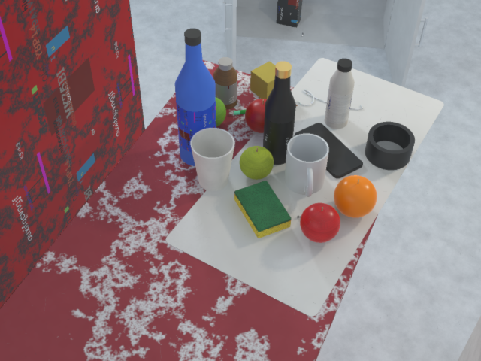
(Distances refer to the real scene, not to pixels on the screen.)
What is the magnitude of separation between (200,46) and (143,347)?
1.734 ft

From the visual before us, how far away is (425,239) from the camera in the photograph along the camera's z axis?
236.0 cm

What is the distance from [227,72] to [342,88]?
0.809 ft

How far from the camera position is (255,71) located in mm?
1529

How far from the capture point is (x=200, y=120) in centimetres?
131.8

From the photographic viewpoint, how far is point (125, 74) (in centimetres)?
173.4

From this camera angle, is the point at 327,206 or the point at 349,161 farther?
the point at 349,161

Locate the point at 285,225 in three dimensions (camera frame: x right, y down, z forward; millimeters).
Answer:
(84, 84, 1292)

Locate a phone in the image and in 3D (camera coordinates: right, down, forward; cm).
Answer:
(337,153), at (20.2, -5.7, 142.9)

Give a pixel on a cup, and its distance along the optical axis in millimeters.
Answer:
(213, 147), 1362 millimeters

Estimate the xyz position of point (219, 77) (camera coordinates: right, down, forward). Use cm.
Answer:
(-4.6, -21.9, 147.1)

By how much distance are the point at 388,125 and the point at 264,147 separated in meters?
0.264

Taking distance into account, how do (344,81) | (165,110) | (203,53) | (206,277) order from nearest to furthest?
1. (206,277)
2. (344,81)
3. (165,110)
4. (203,53)

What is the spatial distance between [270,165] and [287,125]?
0.085 meters

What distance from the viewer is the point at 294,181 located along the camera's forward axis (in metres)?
1.344

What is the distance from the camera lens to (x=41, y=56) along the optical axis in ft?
4.543

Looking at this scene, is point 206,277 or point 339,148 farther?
point 339,148

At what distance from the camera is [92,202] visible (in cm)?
134.1

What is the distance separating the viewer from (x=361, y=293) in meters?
2.209
